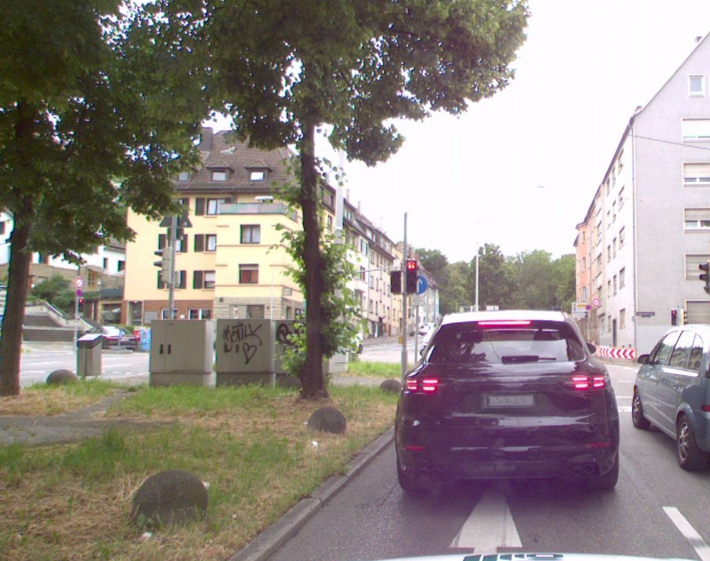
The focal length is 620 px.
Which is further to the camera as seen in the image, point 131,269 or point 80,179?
point 131,269

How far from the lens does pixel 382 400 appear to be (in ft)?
36.6

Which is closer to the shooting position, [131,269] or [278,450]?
[278,450]

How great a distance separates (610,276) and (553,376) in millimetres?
43584

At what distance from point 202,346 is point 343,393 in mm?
3636

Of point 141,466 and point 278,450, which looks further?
point 278,450

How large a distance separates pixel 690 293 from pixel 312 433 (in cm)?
3166

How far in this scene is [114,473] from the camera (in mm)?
5638

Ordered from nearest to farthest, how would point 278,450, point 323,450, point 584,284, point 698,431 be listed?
point 698,431, point 278,450, point 323,450, point 584,284

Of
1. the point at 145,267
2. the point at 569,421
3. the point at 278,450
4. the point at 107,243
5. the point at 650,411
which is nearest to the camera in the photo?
the point at 569,421

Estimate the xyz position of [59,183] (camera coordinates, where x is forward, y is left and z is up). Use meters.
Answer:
(11.34, 4.43, 1.47)

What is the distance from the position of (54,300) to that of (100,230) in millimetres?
58025

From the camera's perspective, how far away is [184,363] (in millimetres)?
13674

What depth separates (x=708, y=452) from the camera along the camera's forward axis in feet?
19.3

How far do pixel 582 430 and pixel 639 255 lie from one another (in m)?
32.5

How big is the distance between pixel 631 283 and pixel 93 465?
35132 millimetres

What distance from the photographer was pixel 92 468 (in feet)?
18.9

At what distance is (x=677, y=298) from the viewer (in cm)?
3250

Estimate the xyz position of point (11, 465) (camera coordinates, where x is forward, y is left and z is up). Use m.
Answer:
(5.70, 2.63, -1.48)

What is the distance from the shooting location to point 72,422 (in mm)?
9395

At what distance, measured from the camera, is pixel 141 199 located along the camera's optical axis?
1118 centimetres

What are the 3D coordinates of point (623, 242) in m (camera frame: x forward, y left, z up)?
(40.05, -18.43, 2.69)

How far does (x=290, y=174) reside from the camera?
10849 millimetres
